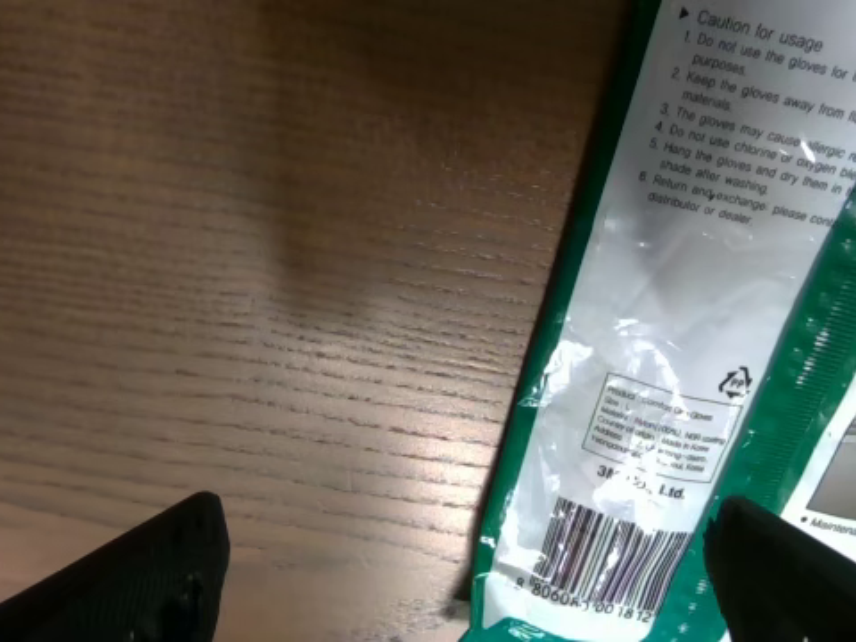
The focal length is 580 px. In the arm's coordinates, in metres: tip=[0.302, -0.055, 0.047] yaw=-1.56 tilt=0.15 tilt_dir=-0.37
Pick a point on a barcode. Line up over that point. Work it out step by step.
Barcode: at (609, 562)
Where the gripper would land: (448, 389)
Gap right in the picture ≈ 0.042 m
Gap up in the picture ≈ -0.045 m
Picture right, in the arm's axes = (cos(yaw), sin(yaw)) = (cos(-1.56), sin(-1.56)) = (0.011, -1.000)
Picture up, in the arm's axes = (-sin(yaw), cos(yaw)) = (1.000, 0.011)
Move = gap right × picture right + gap up × picture up = 0.042 × (0.011, -1.000) + (-0.045) × (1.000, 0.011) = (-0.045, -0.042) m
Target = tip + move = (0.302, -0.055) + (-0.045, -0.042) = (0.257, -0.097) m
Distance to move = √((-0.045)² + (-0.042)²) = 0.062 m
Already lined up (within 0.02 m)? 0.062 ≥ 0.02, so no
